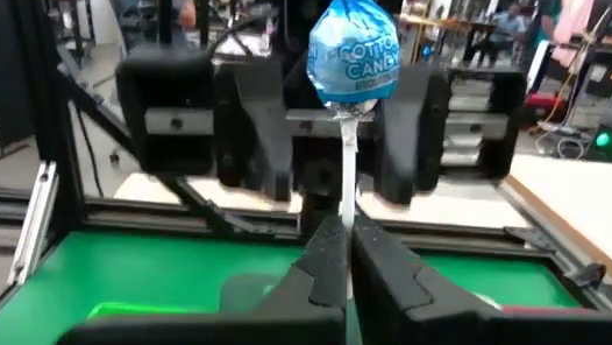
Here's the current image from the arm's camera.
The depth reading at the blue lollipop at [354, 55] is 90 mm.
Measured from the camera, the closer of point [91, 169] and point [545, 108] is point [91, 169].
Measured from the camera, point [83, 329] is 35 mm away.
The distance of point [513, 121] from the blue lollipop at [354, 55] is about 125 mm.
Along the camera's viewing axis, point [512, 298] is 506 mm out.
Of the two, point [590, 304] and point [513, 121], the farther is point [590, 304].
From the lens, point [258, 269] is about 511 mm away.
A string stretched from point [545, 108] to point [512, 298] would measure 4104 mm.
